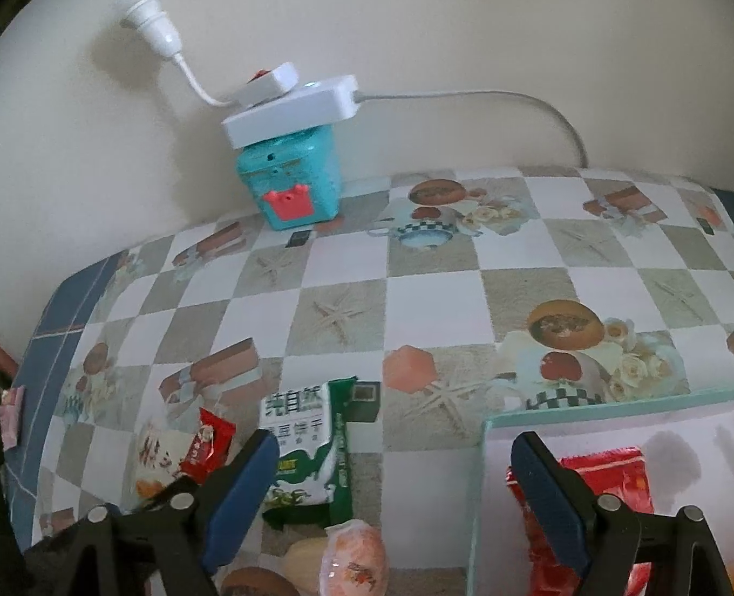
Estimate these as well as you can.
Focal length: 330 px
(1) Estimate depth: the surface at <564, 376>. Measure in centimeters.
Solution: Around 16.1 centimeters.
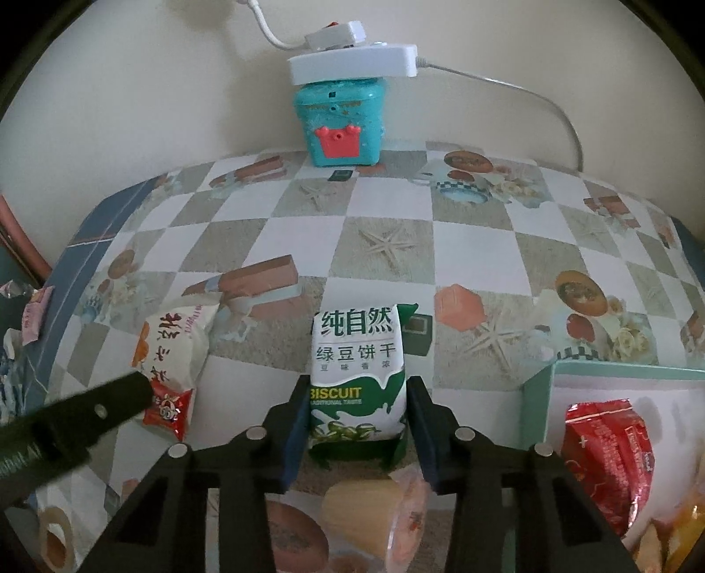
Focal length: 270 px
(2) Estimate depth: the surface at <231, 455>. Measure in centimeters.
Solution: Around 6.7 centimeters.
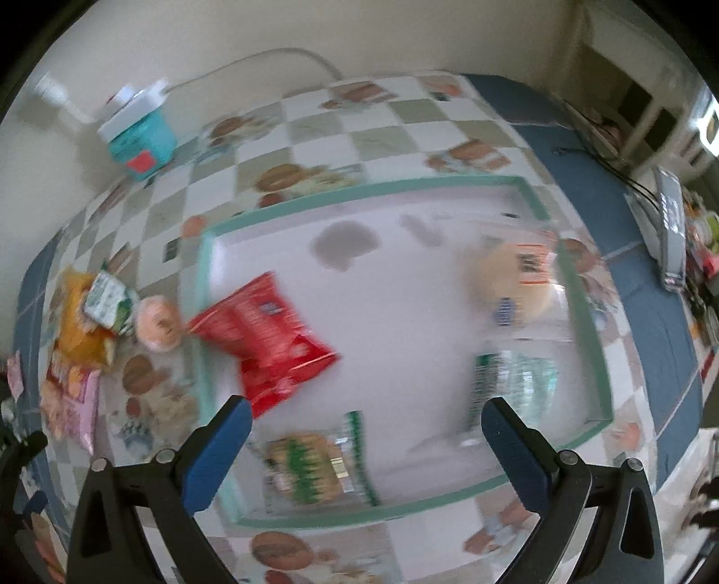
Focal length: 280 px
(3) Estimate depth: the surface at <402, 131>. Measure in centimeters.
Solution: Around 26.3 centimeters.
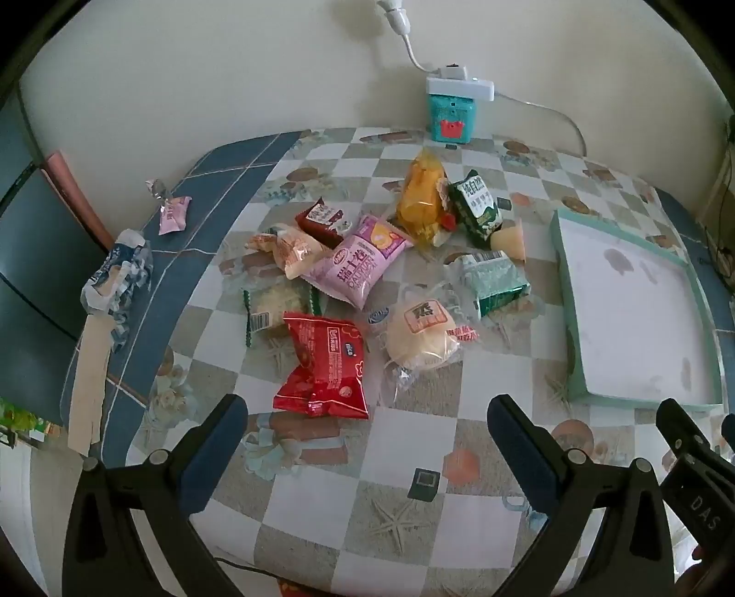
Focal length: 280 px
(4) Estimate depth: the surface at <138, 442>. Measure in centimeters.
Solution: Around 21.4 centimeters.
